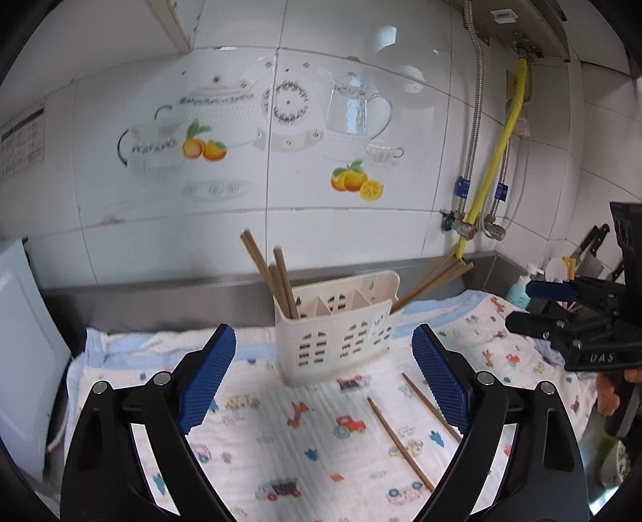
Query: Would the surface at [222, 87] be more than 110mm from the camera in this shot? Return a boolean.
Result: True
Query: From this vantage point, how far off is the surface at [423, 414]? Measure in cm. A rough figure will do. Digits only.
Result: 30
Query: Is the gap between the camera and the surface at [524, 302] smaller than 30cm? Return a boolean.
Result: False
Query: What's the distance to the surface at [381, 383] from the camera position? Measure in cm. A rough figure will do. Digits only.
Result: 35
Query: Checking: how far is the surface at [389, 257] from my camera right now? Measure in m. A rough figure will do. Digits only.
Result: 0.49
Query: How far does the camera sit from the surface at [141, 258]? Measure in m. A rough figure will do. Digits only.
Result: 0.32
